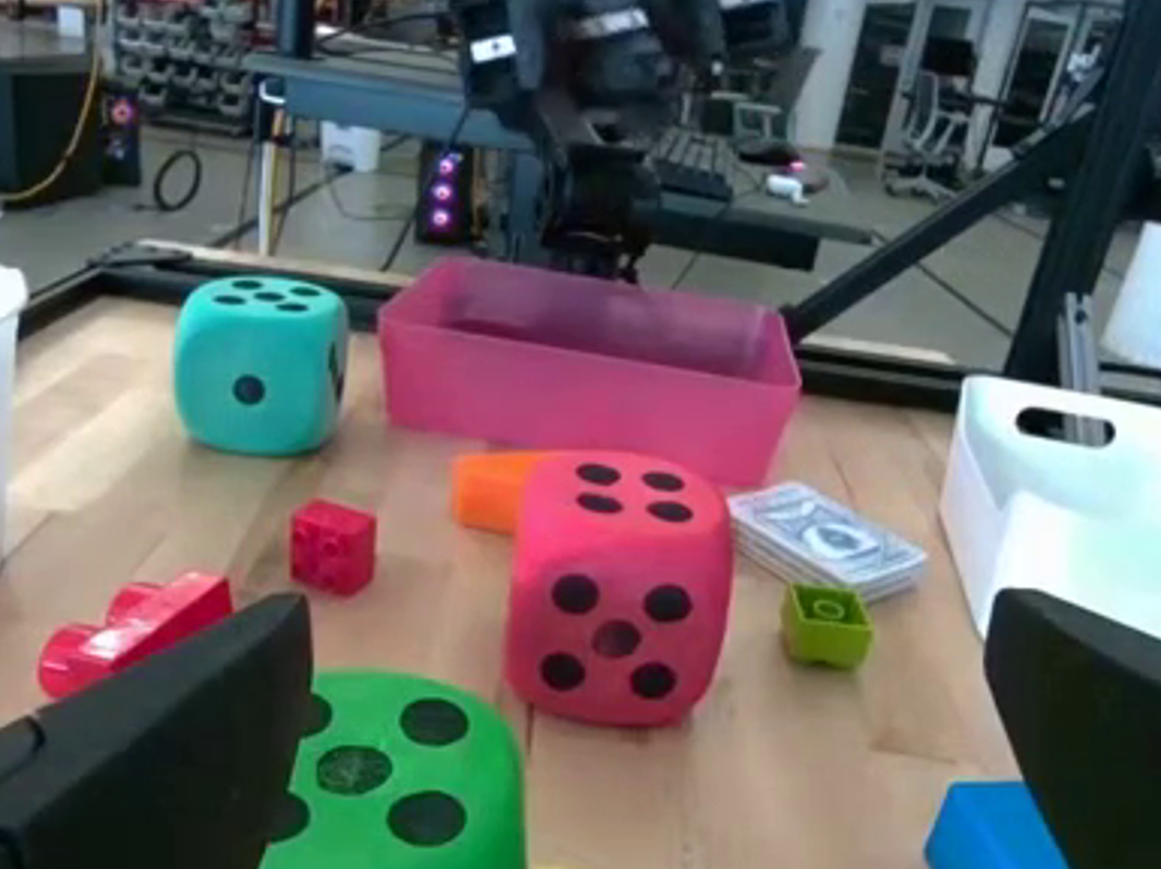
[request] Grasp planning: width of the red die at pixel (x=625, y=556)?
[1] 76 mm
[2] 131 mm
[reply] [1]
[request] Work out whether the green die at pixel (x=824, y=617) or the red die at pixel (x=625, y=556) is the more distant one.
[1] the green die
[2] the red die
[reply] [1]
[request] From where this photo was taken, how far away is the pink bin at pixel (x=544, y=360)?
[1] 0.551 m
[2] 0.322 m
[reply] [1]
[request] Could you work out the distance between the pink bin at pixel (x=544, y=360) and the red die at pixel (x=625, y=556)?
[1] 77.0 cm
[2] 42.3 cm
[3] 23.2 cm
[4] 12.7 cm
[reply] [3]
